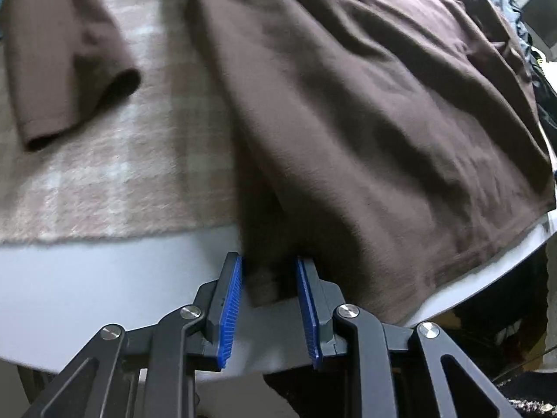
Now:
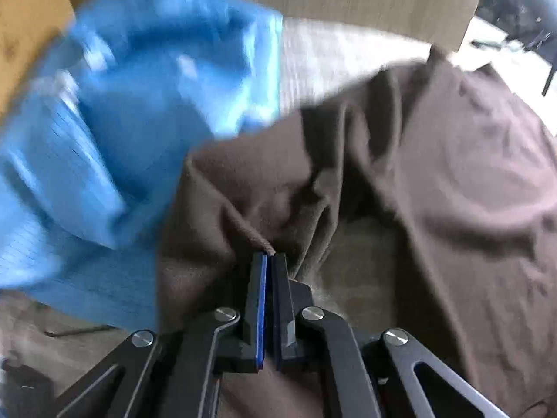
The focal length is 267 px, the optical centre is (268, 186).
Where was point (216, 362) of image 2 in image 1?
on the gripper
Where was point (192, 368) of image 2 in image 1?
on the gripper
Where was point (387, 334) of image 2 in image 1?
on the gripper
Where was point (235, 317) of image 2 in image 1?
on the gripper
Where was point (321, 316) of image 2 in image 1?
on the gripper
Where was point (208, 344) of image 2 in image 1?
on the gripper
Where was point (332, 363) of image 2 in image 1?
on the gripper
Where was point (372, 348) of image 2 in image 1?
on the gripper
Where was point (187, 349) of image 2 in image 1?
on the gripper
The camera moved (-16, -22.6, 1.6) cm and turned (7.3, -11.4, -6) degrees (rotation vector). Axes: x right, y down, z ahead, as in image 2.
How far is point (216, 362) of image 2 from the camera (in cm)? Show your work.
Same point in image 1: it moves with the camera, so can't triangulate
Estimated depth ≈ 6.2 cm
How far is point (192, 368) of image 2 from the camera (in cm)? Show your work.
Same point in image 1: it moves with the camera, so can't triangulate
Estimated depth ≈ 5.3 cm
